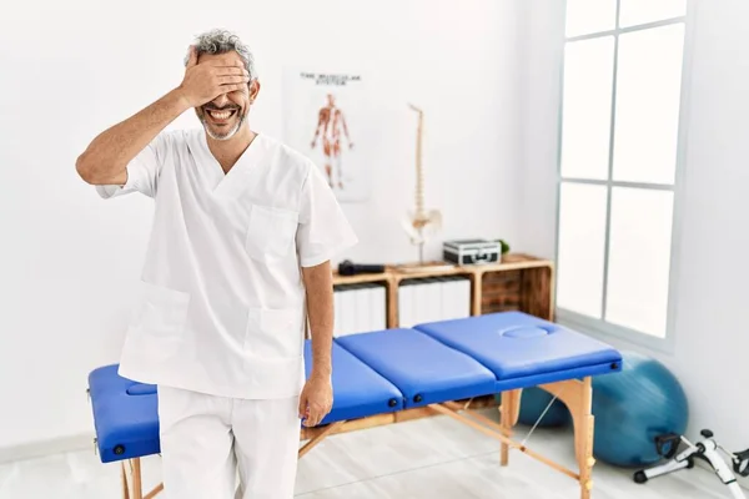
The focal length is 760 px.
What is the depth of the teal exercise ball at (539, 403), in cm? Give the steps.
Endpoints: (518, 415), (570, 415)
Physical span: about 23.1 cm
Apparent span = 570 - 518 = 52 px
Depth = focal length * physical span / apparent span = 760 * 23.1 / 52 = 337.6 cm
